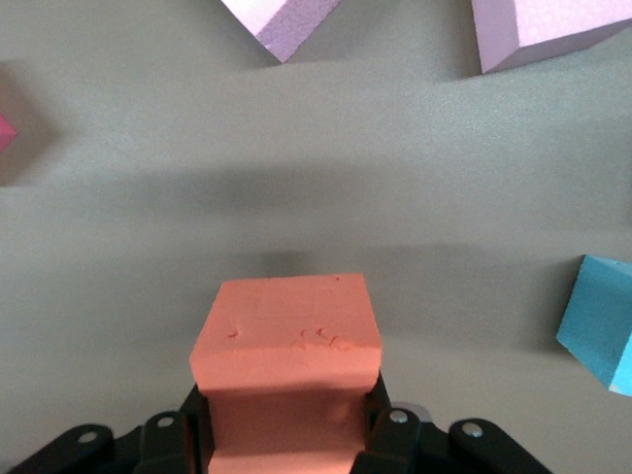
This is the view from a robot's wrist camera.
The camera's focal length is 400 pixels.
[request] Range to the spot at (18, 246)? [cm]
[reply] Depth: 29 centimetres.
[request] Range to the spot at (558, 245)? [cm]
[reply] Depth: 24 centimetres.
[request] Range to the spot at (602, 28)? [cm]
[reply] Depth: 17 centimetres.
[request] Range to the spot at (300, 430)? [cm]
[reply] Depth: 13 centimetres.
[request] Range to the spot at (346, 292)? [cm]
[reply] Depth: 16 centimetres.
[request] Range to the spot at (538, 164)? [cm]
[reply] Depth: 23 centimetres.
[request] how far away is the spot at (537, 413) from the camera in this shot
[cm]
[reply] 27 centimetres from the camera.
